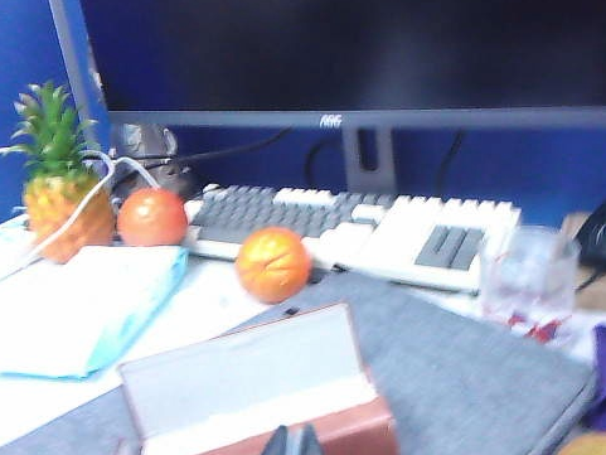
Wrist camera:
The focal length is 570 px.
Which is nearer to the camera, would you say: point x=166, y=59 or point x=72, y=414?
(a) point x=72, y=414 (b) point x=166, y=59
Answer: (a) point x=72, y=414
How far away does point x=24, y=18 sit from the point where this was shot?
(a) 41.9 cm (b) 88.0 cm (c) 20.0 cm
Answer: (b) 88.0 cm
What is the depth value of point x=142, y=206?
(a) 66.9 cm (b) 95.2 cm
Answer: (a) 66.9 cm
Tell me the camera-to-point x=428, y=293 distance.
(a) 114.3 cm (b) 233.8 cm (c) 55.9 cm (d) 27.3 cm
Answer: (c) 55.9 cm
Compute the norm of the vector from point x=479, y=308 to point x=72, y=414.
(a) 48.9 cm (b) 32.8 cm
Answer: (b) 32.8 cm
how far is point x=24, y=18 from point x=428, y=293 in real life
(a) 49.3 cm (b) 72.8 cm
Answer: (b) 72.8 cm
